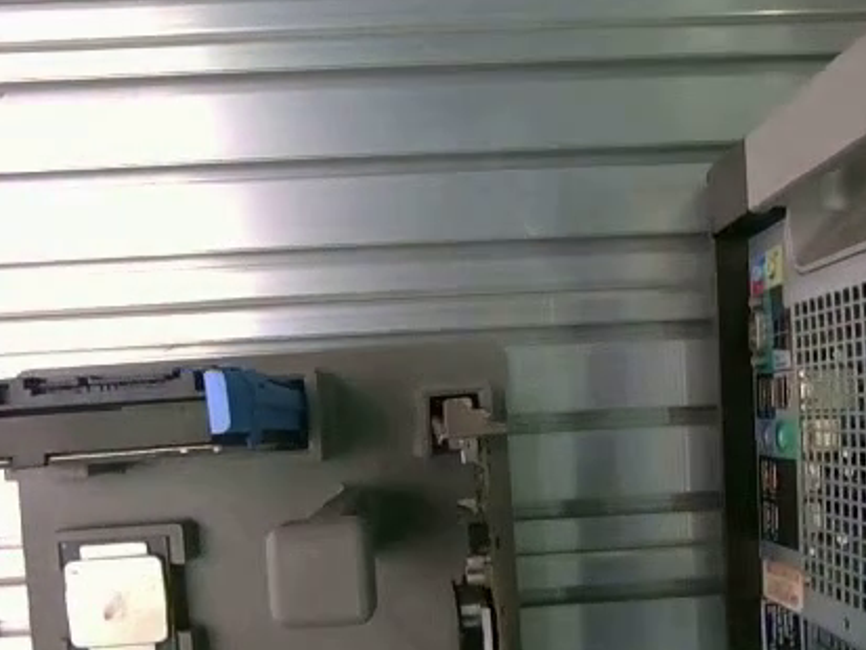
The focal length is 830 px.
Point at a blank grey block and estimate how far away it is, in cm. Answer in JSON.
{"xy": [319, 560], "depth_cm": 23.0}
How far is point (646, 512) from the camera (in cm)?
37.9
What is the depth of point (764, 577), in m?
0.361
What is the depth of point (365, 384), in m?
0.370
